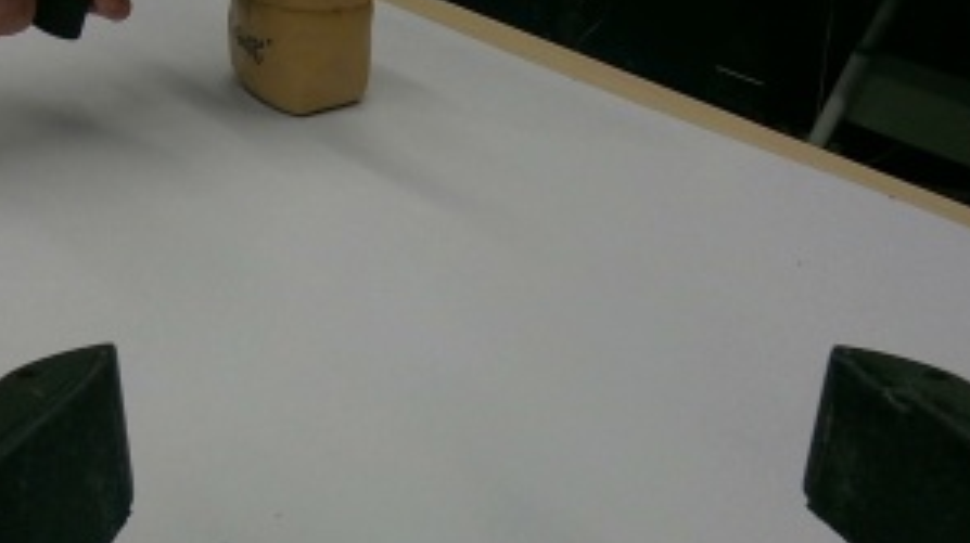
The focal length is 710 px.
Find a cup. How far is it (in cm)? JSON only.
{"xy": [304, 30], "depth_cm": 36.0}
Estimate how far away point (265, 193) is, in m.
0.328
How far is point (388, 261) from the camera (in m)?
0.298
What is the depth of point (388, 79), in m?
0.439
